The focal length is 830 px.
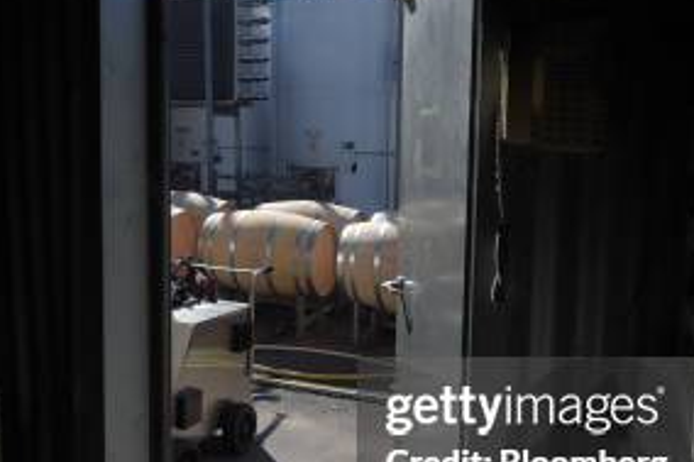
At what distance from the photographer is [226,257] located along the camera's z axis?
30.0 ft

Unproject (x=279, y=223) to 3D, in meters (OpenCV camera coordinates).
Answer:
(-0.74, -0.08, 8.93)

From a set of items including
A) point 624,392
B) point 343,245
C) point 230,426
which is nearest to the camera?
point 624,392

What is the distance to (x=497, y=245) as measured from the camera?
2.44m

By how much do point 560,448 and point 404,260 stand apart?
177 cm

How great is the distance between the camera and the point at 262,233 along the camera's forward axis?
29.5 ft

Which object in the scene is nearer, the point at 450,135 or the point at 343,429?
the point at 450,135

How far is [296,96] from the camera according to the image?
1535 cm

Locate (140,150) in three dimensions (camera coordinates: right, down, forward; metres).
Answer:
(-0.77, -0.30, 3.04)

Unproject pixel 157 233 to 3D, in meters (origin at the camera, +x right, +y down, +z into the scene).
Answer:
(-0.73, 0.01, 3.14)

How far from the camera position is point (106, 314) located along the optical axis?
9.56ft

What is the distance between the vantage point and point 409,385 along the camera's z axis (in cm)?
380

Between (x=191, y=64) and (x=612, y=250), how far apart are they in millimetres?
13289

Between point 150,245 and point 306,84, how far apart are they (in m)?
12.4

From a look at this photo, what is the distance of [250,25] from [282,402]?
32.9 ft

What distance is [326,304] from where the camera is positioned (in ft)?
31.4

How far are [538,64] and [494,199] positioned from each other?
469 mm

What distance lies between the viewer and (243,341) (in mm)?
5471

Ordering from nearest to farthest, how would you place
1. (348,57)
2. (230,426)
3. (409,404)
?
(409,404) → (230,426) → (348,57)

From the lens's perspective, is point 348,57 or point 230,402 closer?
point 230,402

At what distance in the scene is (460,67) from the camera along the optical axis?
3.03m

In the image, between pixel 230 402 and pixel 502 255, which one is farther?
pixel 230 402

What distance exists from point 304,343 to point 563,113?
6.77 m
